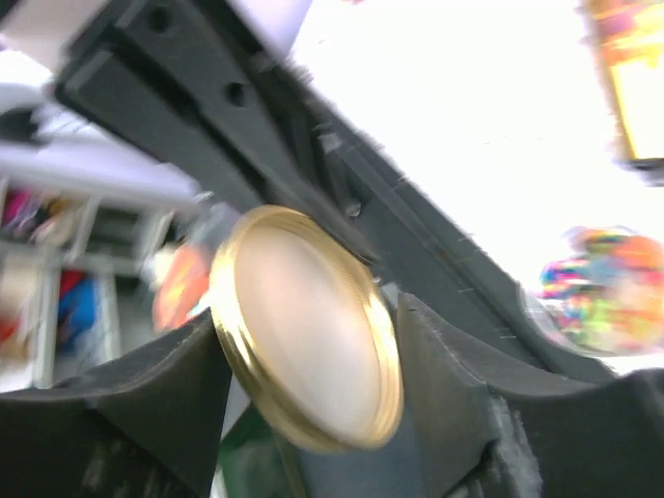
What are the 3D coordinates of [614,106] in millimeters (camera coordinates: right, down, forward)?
(202, -105, 291)

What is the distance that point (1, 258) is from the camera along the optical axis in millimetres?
2149

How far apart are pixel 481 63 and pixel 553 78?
0.079 m

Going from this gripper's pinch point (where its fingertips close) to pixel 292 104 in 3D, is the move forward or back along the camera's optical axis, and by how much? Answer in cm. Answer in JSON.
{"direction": "forward", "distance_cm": 3.2}

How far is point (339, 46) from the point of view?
0.581m

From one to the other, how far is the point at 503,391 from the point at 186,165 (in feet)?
0.438

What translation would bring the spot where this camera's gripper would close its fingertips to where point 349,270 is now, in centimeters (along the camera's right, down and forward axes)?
(1.2, -1.2, 1.4)

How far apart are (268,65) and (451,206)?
270 mm

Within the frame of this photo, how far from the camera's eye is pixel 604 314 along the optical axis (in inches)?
9.79

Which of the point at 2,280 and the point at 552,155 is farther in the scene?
the point at 2,280

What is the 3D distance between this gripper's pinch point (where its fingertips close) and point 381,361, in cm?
3.2

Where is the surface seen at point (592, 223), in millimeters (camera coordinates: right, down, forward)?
(191, -20, 299)

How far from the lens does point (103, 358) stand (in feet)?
7.027

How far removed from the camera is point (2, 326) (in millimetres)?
2052

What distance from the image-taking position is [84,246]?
2.504 metres

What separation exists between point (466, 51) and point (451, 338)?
0.398 m

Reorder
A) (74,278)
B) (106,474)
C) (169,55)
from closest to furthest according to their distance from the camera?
1. (106,474)
2. (169,55)
3. (74,278)

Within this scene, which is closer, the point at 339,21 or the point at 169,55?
the point at 169,55

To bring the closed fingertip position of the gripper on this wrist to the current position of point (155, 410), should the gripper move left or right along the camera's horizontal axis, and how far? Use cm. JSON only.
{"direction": "left", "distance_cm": 2.8}

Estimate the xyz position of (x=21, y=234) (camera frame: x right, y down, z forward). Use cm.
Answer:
(-162.8, -8.4, 208.9)

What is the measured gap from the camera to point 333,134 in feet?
1.852

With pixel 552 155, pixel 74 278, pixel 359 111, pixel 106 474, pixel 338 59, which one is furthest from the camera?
pixel 74 278

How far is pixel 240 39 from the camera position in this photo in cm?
16.7

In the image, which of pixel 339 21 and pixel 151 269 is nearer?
pixel 339 21

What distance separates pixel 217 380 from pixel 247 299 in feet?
0.079

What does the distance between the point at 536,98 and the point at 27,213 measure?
8.116 feet

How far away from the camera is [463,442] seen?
0.233ft
